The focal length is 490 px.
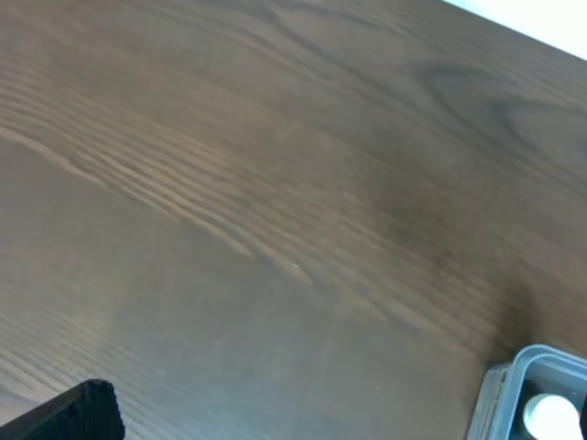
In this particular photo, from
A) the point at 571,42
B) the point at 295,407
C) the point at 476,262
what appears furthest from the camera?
the point at 571,42

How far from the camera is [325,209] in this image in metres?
0.47

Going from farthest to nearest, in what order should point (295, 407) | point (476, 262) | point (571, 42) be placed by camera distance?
point (571, 42) > point (476, 262) > point (295, 407)

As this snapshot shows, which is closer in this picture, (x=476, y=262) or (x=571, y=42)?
(x=476, y=262)

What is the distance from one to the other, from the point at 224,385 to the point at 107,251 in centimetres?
16.3

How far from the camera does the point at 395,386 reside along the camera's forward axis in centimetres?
41.4

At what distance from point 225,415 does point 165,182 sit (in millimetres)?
221

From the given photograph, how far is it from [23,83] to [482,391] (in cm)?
53.2

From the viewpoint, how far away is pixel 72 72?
0.53 m

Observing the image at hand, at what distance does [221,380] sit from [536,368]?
0.25 m

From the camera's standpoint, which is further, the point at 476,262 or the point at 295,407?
the point at 476,262

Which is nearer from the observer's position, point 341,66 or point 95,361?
point 95,361

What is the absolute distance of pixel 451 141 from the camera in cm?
48.3

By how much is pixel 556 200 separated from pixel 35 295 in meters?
0.50

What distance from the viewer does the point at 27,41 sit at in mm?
538

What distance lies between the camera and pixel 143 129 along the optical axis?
50.1cm

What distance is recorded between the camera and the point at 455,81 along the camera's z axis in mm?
504

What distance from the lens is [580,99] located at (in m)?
0.49

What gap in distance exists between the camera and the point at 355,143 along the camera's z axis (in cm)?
48.6

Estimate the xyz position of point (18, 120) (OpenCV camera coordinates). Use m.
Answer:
(-0.270, -0.098, 0.509)

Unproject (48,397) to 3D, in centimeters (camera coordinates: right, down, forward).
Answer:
(-20.5, 15.0, 42.7)

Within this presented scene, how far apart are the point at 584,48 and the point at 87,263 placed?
547 millimetres

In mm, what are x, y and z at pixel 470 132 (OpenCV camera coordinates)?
(181, -89, 485)
